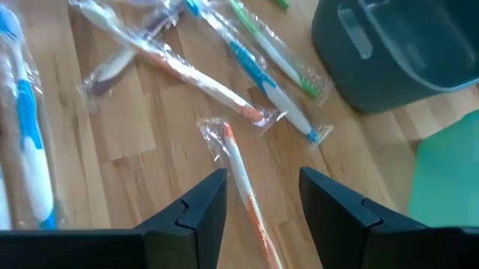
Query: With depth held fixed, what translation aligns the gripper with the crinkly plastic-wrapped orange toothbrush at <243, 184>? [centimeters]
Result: left: 1.2 and down: 5.0
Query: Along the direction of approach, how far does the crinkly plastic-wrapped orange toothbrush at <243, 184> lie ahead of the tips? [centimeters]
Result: 7.3
